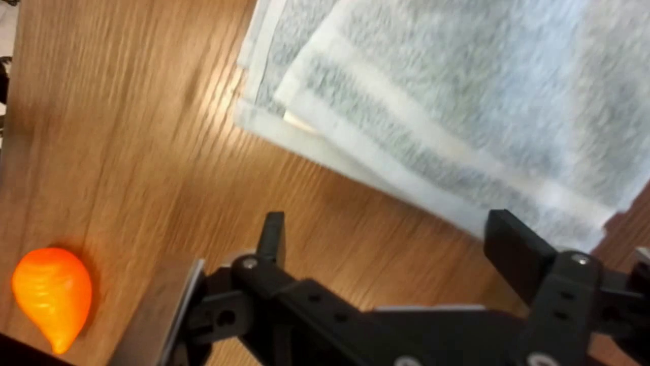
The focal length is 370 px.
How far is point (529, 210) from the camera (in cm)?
17.6
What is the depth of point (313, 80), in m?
0.17
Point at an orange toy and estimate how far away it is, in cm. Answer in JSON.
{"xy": [53, 295], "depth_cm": 21.4}
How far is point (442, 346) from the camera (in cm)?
8.3
